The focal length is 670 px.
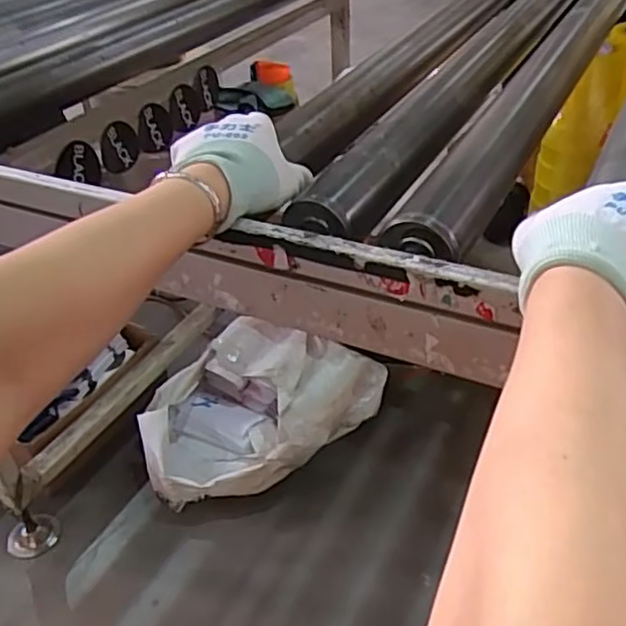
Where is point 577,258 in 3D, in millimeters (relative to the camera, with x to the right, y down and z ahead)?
(127, -26, 320)

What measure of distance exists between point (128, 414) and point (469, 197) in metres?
0.901

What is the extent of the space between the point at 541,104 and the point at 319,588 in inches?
29.63

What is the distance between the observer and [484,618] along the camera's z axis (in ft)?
0.662

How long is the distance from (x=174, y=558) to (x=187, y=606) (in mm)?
84

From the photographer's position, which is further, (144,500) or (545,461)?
(144,500)

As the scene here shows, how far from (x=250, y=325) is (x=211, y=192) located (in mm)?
978

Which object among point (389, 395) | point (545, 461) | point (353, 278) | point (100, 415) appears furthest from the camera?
point (389, 395)

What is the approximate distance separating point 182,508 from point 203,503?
3.7 centimetres

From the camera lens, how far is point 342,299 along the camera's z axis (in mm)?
451

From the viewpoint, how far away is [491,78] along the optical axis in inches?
28.91

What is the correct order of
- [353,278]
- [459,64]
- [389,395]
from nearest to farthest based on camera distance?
[353,278] < [459,64] < [389,395]

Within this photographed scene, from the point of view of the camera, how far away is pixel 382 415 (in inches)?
51.10

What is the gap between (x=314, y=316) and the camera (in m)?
0.474

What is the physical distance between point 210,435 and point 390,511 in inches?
15.09

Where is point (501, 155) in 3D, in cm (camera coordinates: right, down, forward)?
(15.4, -12.9, 54.5)

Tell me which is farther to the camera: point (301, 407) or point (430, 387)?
point (430, 387)

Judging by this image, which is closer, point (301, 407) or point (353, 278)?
point (353, 278)

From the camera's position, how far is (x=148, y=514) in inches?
45.50

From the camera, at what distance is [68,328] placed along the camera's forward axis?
0.342 m

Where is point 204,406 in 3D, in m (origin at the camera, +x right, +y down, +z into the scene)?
(-0.215, 0.184, 1.315)

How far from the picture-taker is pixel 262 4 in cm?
113.9

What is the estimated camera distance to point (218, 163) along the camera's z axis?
0.463 meters
